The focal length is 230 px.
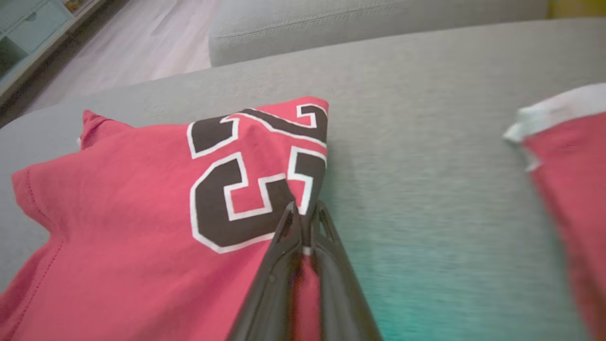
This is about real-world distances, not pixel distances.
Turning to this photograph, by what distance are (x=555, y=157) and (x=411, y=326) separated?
10.4cm

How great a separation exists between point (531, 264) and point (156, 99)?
35.3 cm

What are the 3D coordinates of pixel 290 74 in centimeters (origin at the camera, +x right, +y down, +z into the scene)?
(-1.2, -11.1, 22.5)

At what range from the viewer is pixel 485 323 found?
96 mm

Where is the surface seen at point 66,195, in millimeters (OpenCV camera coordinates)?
(-149, 4, 141)

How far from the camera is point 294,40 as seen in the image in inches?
14.31

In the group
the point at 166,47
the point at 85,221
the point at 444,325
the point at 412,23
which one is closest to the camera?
the point at 444,325

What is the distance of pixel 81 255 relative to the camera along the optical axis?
0.132 metres

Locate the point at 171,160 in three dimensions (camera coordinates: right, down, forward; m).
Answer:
(-0.073, -0.016, 0.128)

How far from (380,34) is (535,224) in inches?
12.92

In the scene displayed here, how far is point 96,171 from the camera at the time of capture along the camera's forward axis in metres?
0.139

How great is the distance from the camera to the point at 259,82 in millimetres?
233

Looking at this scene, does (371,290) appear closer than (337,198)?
Yes

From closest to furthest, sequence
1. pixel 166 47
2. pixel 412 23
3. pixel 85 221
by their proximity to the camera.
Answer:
1. pixel 85 221
2. pixel 412 23
3. pixel 166 47

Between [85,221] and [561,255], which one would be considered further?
[85,221]

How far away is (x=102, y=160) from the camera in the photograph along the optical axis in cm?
14.0

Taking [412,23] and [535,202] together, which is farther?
[412,23]

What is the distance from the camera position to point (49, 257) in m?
0.140

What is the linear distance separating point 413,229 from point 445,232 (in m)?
0.015

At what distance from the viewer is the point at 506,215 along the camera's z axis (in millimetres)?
113

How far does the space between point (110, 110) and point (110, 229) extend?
0.806 feet

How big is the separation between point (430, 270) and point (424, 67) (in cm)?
16.1

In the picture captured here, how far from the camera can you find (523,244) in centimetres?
10.6
